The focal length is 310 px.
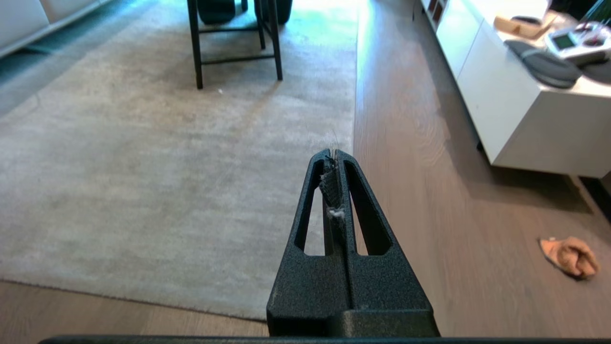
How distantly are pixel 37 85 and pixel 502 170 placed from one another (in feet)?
6.804

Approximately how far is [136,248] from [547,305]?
3.852 ft

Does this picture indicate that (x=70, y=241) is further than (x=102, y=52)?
No

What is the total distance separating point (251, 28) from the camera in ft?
5.745

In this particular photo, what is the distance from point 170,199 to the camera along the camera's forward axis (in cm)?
102.5

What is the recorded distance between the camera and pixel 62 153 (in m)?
1.140

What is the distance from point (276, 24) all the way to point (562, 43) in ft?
3.555

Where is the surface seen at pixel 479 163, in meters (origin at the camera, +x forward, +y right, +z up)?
(1.254, 0.704, 0.060)

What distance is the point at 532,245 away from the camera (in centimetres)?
99.1

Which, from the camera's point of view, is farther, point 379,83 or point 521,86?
point 379,83

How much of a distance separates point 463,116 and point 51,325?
168.6cm

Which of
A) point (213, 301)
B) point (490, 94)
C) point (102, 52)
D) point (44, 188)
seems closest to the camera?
point (213, 301)

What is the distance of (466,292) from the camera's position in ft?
2.853

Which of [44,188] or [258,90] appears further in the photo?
[258,90]

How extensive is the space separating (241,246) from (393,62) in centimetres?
143.9

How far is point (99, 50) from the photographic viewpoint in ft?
5.564

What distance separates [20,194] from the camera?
1.000 m

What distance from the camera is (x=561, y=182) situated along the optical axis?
1.210m

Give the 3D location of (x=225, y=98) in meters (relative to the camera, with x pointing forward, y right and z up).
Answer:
(1.445, -0.377, 0.368)

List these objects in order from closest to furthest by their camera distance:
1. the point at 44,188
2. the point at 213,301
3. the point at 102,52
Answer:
the point at 213,301
the point at 44,188
the point at 102,52

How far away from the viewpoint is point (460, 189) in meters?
1.143

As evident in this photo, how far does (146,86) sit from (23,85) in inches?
21.19

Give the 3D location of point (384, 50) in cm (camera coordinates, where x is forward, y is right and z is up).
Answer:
(193.0, 48.8, 79.1)
